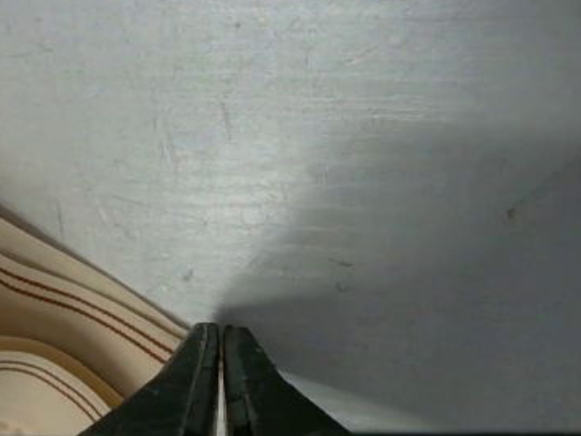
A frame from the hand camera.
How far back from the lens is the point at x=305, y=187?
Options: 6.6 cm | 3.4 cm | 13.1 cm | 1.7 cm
13.1 cm
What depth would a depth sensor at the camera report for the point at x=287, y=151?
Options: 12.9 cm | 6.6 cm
12.9 cm
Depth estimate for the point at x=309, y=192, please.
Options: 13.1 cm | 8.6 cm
13.1 cm
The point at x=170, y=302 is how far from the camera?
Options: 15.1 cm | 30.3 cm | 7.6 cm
15.1 cm
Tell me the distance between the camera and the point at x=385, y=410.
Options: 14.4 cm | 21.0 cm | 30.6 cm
14.4 cm
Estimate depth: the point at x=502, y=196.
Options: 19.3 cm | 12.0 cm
12.0 cm
